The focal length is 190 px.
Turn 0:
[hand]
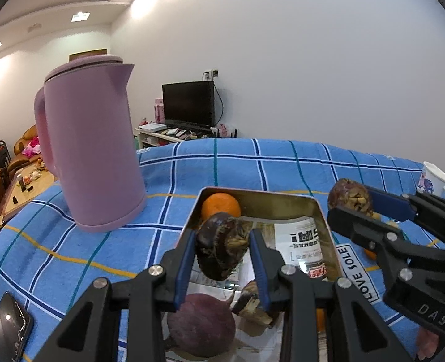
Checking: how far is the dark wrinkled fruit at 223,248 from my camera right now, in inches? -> approx. 4.2 in
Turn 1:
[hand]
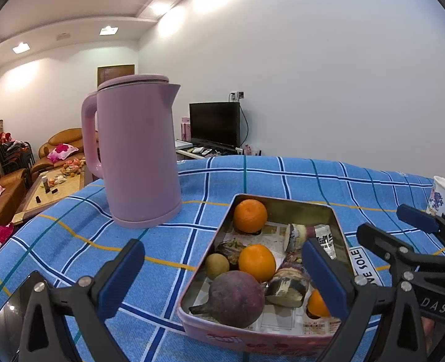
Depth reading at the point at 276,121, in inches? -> approx. 61.4 in
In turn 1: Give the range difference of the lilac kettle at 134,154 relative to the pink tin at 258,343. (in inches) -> approx. 5.7 in
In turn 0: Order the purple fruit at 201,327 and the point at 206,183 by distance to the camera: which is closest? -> the purple fruit at 201,327
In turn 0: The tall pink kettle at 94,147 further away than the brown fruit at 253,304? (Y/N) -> Y
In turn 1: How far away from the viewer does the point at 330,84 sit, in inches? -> approx. 43.9 in
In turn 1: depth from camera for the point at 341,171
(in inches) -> approx. 14.6 in
